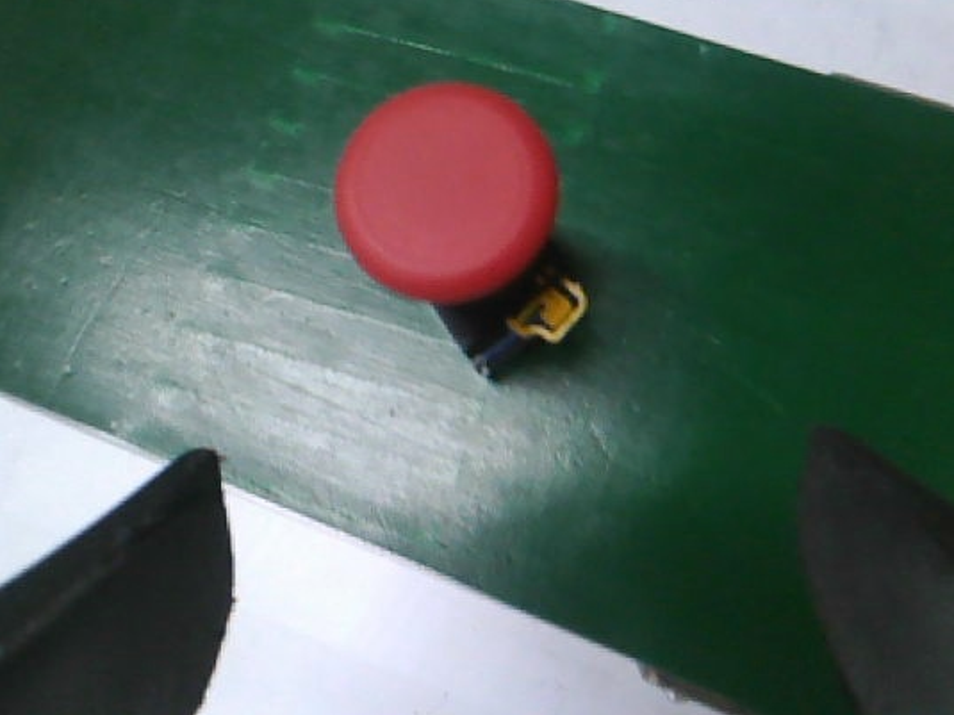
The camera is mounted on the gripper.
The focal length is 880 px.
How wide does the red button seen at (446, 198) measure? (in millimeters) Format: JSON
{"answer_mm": 37}

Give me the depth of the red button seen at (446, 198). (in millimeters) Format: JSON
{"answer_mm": 145}

